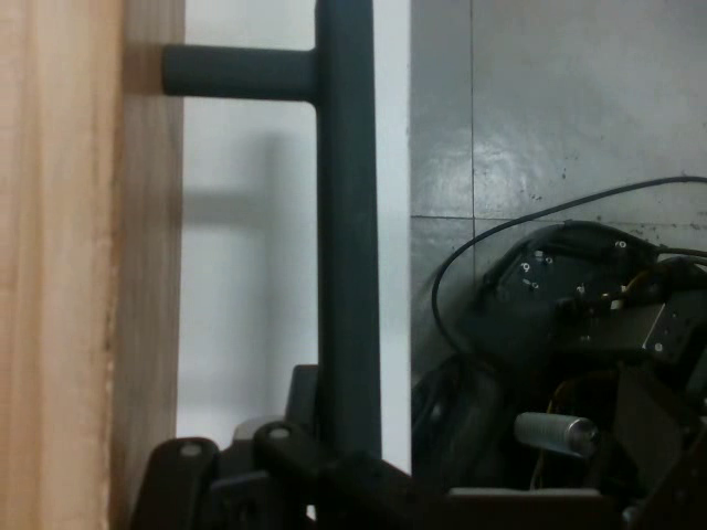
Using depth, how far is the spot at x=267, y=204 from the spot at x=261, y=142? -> The distance of the spot at x=267, y=204 from the spot at x=261, y=142 is about 25 millimetres.
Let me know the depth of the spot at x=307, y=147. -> The scene depth at the spot at x=307, y=147 is 265 millimetres.
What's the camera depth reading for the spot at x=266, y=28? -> As far as I can tell, the spot at x=266, y=28 is 268 millimetres from the camera.
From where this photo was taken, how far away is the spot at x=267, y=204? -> The depth of the spot at x=267, y=204 is 261 millimetres.
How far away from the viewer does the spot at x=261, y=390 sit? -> The estimated depth of the spot at x=261, y=390 from the camera is 253 millimetres.
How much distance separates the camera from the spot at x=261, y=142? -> The spot at x=261, y=142 has a depth from the camera of 263 millimetres.
